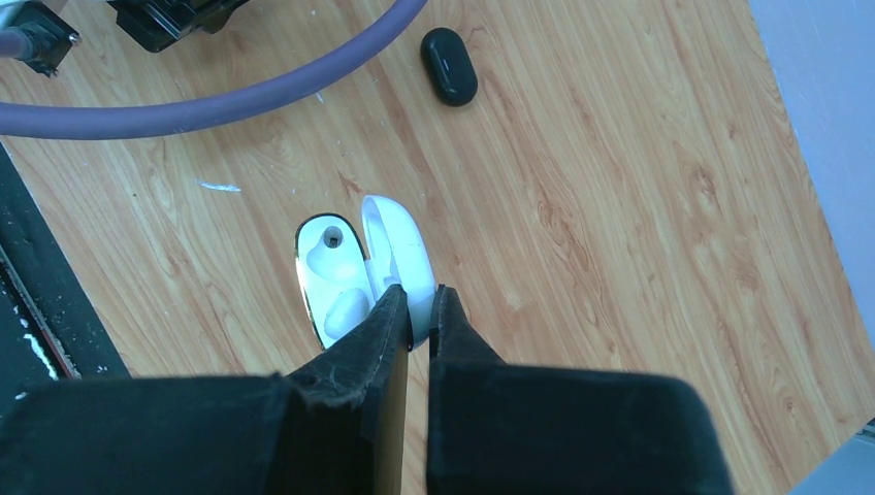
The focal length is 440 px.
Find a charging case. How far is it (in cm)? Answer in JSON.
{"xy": [348, 278], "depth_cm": 14.5}
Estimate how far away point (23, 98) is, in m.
0.302
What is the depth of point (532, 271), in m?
0.411
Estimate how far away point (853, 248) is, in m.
0.513
